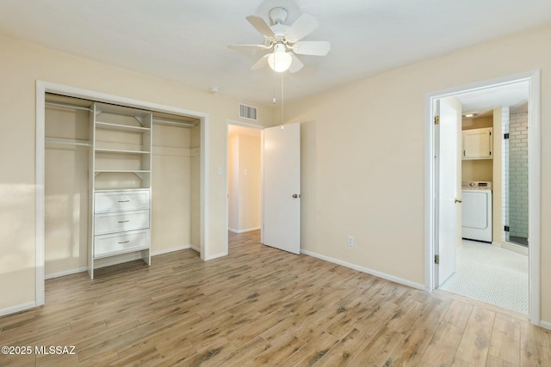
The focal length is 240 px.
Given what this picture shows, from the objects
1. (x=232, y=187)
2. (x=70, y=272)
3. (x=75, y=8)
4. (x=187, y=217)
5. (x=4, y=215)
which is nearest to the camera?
(x=75, y=8)

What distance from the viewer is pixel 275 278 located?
121 inches

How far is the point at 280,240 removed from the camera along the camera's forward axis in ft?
13.9

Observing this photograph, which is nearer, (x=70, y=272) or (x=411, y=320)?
(x=411, y=320)

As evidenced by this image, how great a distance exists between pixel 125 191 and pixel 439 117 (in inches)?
158

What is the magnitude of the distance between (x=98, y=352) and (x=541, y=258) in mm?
3612

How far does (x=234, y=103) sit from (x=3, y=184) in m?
2.87

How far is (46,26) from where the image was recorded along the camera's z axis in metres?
2.09

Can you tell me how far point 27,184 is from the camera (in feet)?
7.75

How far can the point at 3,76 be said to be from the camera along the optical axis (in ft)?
7.39

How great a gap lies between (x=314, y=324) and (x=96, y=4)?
3.08 meters

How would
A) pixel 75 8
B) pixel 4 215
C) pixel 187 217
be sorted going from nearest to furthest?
pixel 75 8 → pixel 4 215 → pixel 187 217

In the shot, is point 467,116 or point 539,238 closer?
point 539,238

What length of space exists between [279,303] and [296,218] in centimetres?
168

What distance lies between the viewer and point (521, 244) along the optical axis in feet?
13.3

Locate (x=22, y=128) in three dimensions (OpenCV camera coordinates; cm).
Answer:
(-242, -53, 234)

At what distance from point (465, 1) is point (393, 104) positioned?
4.02 ft

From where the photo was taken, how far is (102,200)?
3.13 meters

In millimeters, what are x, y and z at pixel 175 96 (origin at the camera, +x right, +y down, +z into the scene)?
(-1397, -1211, 3396)

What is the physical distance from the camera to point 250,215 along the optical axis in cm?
589

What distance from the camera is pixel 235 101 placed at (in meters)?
4.03

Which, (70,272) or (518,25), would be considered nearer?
(518,25)

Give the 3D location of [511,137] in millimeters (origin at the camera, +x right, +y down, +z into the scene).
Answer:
(4504, -870, 4648)
